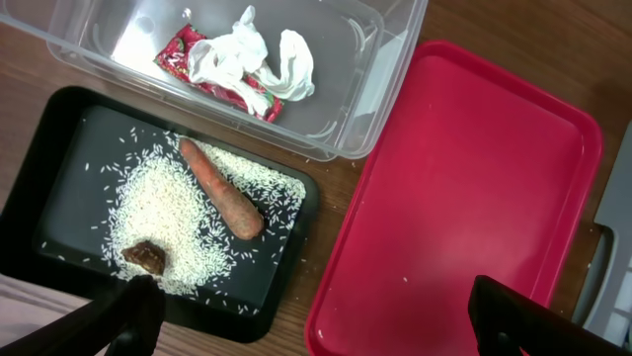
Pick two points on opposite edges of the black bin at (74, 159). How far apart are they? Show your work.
Real size ≈ 28.5 cm
Edges: (20, 172), (291, 276)
Apparent size = sqrt((291 - 20)^2 + (276 - 172)^2) = 290 px
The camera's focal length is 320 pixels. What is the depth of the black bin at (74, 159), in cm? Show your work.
Distance from the camera = focal length * real size / apparent size = 320 * 28.5 / 290 = 31.4 cm
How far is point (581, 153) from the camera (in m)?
0.429
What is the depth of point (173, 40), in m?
0.325
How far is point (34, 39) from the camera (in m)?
0.318
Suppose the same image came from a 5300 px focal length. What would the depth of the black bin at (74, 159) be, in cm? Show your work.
Distance from the camera = focal length * real size / apparent size = 5300 * 28.5 / 290 = 520.9 cm
